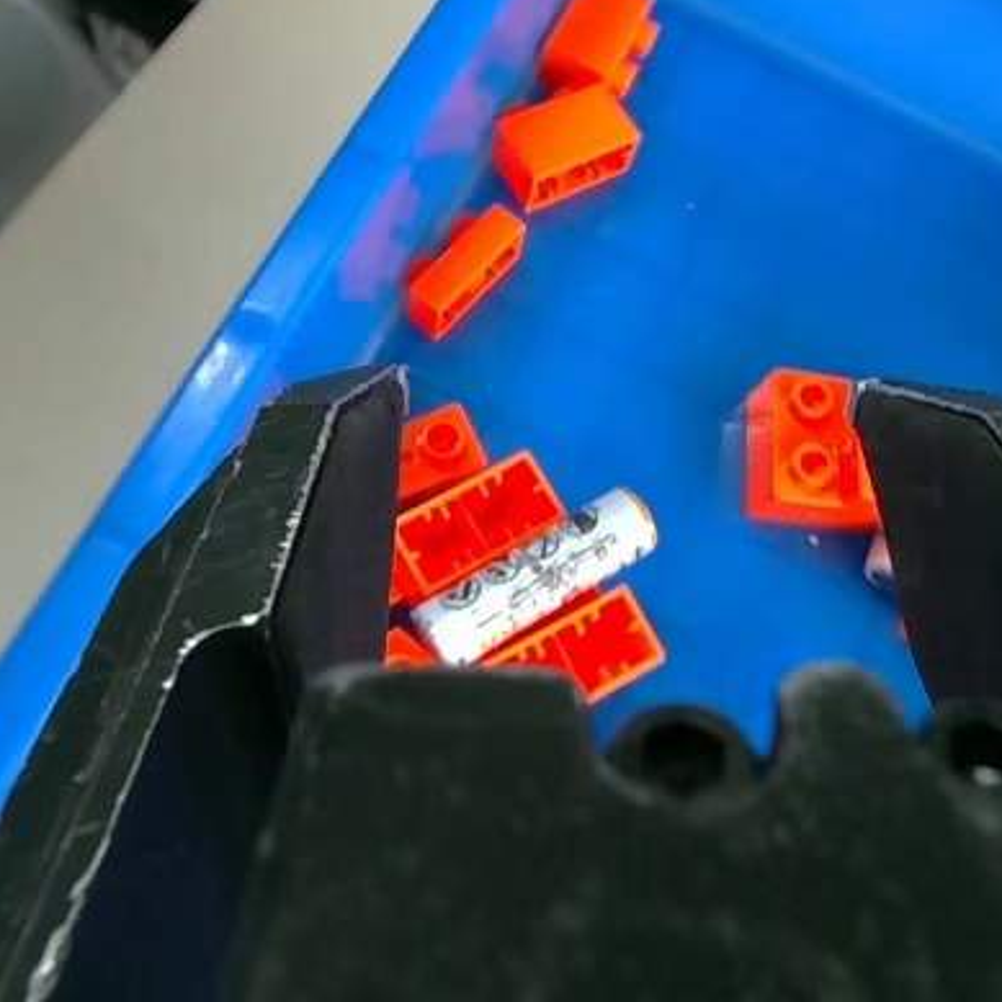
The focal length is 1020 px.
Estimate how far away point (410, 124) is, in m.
0.174
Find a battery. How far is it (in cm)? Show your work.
Position in the image: (529, 560)
Edge pixels: (431, 643), (648, 510)
Span in the image = √((648 − 431)² + (643 − 510)²) = 255 px
Actual span ≈ 4.7 cm
Distance = focal length × actual span ÷ span in the image = 1020 × 4.7 ÷ 255 = 18.8 cm
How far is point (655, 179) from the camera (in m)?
0.250
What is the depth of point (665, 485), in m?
0.219
